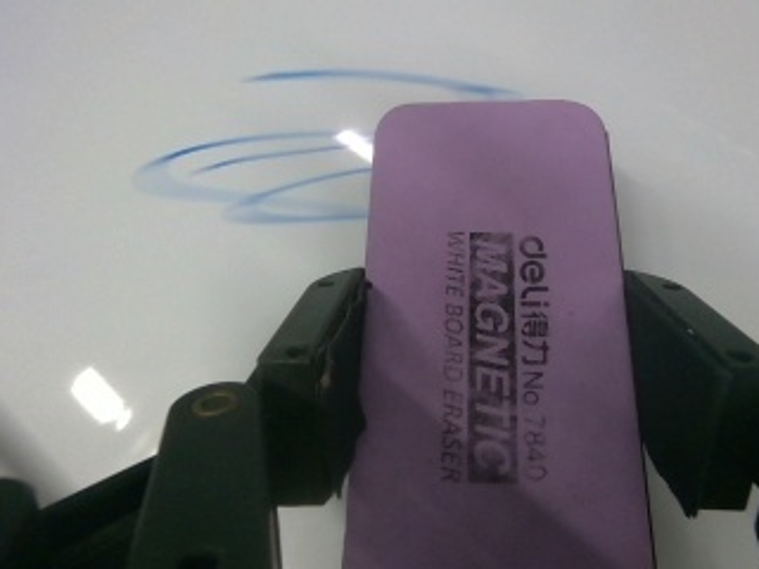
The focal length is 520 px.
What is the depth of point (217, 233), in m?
0.139
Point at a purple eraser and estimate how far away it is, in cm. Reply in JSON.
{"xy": [499, 468], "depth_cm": 7.9}
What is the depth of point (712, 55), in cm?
15.1
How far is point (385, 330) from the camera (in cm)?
8.6
